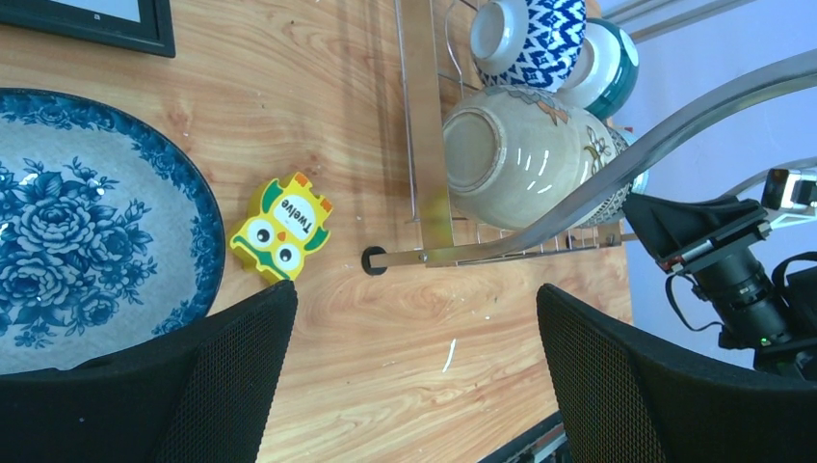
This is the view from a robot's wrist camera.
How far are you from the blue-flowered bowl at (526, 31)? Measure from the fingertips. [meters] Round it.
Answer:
0.28 m
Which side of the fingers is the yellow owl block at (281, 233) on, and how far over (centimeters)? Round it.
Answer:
left: 9 cm
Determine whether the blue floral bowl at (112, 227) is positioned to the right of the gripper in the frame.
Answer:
no
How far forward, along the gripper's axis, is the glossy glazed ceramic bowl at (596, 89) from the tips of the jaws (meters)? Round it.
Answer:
0.31 m
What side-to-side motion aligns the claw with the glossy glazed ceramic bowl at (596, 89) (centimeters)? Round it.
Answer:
right: 18 cm
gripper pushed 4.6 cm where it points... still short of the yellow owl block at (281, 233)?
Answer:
yes
